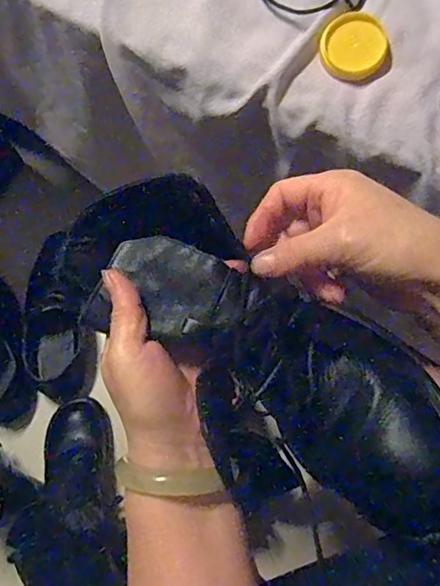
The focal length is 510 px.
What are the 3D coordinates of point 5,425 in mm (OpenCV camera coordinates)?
(-334, 204, 801)

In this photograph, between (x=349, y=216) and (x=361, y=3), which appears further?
(x=361, y=3)

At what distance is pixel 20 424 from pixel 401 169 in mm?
671

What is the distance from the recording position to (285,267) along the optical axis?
29.2cm

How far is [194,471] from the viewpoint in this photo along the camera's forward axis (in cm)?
30.6

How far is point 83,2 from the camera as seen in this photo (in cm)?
46.3

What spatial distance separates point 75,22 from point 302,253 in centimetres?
36.1

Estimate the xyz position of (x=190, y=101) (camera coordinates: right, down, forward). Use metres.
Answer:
(-0.029, -0.188, 0.486)

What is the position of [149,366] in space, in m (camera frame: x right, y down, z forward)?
(-0.042, 0.043, 0.304)

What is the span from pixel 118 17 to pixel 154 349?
336 mm

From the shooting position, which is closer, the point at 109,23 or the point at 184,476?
the point at 184,476

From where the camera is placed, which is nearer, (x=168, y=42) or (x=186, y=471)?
(x=186, y=471)

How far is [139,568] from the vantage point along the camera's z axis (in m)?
0.299

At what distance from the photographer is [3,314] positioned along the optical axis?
2.602ft

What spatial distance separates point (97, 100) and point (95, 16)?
0.109 meters

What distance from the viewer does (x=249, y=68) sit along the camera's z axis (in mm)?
446

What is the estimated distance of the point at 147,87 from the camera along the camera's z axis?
1.655 ft

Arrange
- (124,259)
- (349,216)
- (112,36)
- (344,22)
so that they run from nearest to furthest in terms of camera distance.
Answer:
(349,216) < (124,259) < (344,22) < (112,36)

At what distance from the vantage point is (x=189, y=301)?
0.323 meters

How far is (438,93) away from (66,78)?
0.400m

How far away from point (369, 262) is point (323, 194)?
0.051 m

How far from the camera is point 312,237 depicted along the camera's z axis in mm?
283

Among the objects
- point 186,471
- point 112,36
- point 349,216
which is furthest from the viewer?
point 112,36
